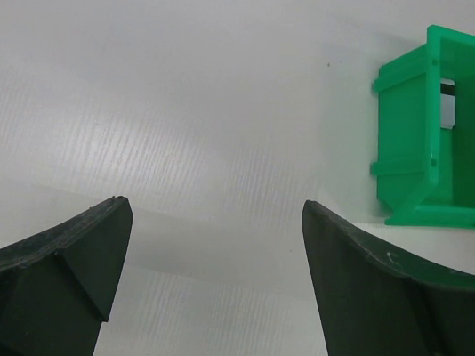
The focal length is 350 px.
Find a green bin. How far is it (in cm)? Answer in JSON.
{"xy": [432, 163], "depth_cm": 29.5}
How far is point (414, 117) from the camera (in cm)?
32.0
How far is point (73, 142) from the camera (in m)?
0.291
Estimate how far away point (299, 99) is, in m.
0.352
